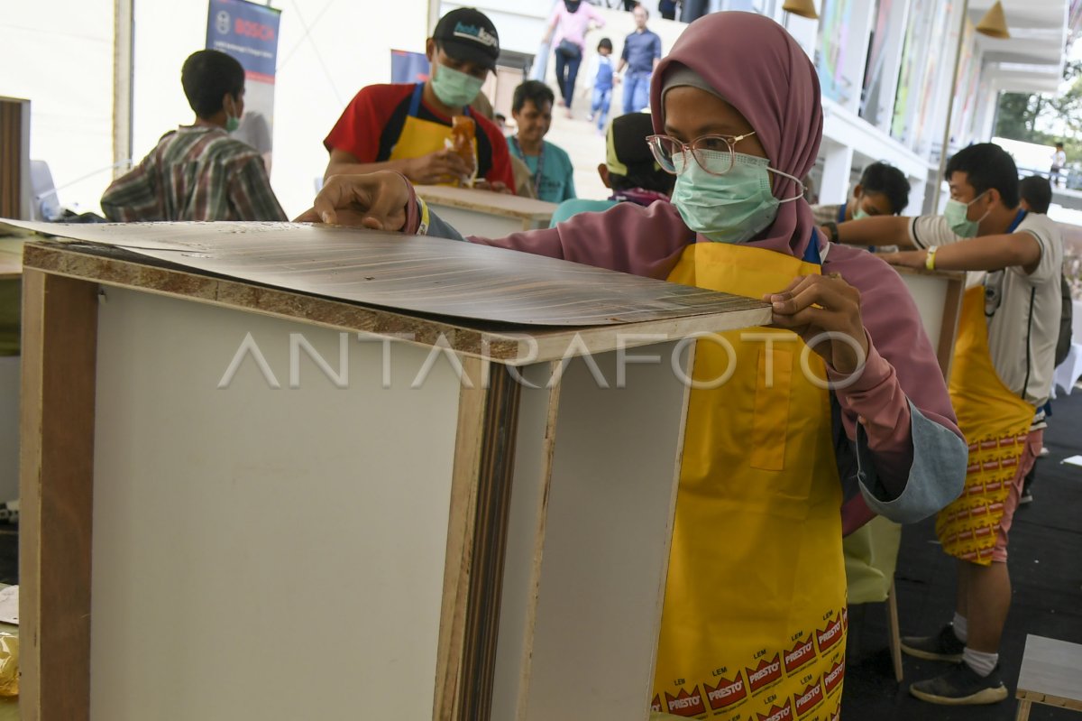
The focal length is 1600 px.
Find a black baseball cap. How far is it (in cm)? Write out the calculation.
Location: (469, 37)
Edges: (439, 18), (499, 55)
Size in the image = sqrt((499 - 439)**2 + (55 - 18)**2) = 70 px
Physical size ~ 19.2 cm
Distance = focal length * physical size / size in the image = 1600 * 19.2 / 70 = 438.9 cm
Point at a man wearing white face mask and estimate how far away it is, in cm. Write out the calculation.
Location: (985, 394)
Edges: (976, 702), (989, 143)
Size in the image = sqrt((989 - 976)**2 + (702 - 143)**2) = 559 px
Physical size ~ 161.7 cm
Distance = focal length * physical size / size in the image = 1600 * 161.7 / 559 = 462.8 cm
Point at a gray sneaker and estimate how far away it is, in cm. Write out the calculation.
Location: (961, 688)
Edges: (909, 689), (1005, 687)
Size in the image = sqrt((1005 - 909)**2 + (689 - 687)**2) = 96 px
Physical size ~ 27.6 cm
Distance = focal length * physical size / size in the image = 1600 * 27.6 / 96 = 460.0 cm
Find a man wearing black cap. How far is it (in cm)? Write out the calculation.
Location: (427, 114)
Edges: (324, 174), (499, 49)
Size in the image = sqrt((499 - 324)**2 + (174 - 49)**2) = 215 px
Physical size ~ 58.6 cm
Distance = focal length * physical size / size in the image = 1600 * 58.6 / 215 = 436.1 cm
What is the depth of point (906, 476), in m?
2.581
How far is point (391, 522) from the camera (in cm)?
216.6
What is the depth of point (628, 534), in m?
2.400
